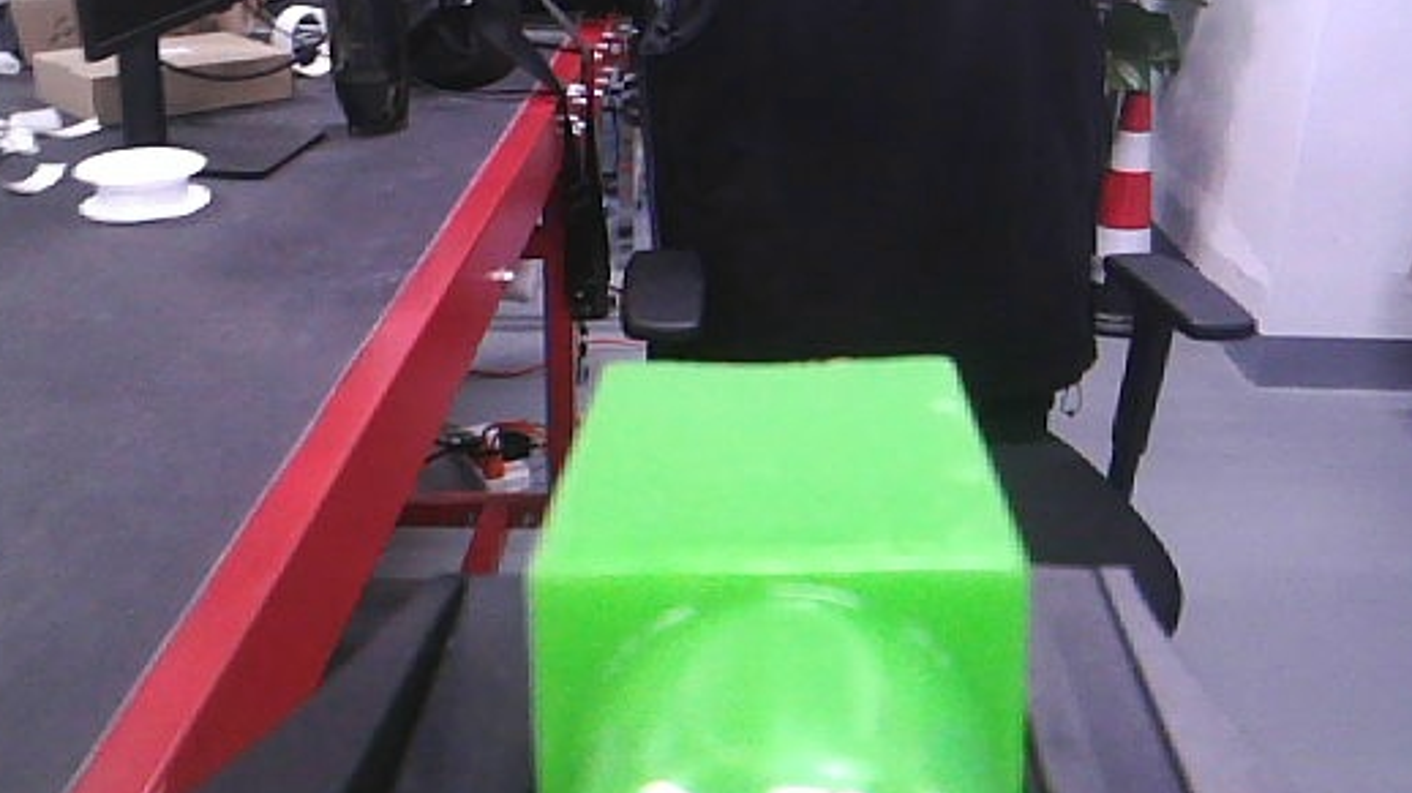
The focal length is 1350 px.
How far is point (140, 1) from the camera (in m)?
1.266
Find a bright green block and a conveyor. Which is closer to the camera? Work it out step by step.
Bright green block: at (786, 745), depth ≈ 7.4 cm
Conveyor: at (107, 366), depth ≈ 93.5 cm
Comparison: 7.4 < 93.5
Answer: bright green block
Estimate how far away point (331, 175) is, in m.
1.352
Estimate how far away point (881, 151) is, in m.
1.607
